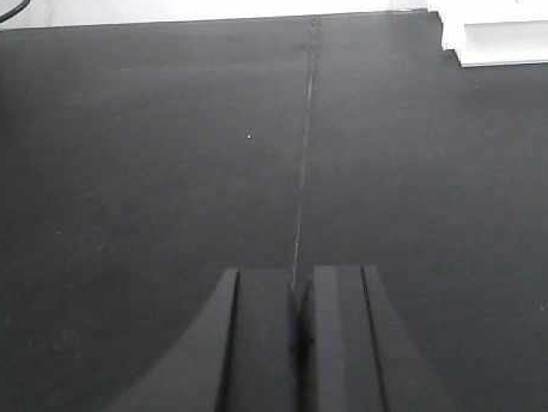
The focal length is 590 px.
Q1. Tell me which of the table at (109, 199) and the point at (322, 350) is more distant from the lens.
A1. The table at (109, 199)

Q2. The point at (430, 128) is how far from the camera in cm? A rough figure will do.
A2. 49cm

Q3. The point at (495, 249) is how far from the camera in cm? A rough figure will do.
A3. 36cm

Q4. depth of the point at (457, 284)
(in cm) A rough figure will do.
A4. 34cm

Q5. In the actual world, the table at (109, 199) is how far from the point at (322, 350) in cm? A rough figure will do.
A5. 38cm

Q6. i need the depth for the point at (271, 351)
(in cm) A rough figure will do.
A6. 9cm

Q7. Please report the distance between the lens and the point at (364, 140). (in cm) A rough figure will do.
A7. 48cm

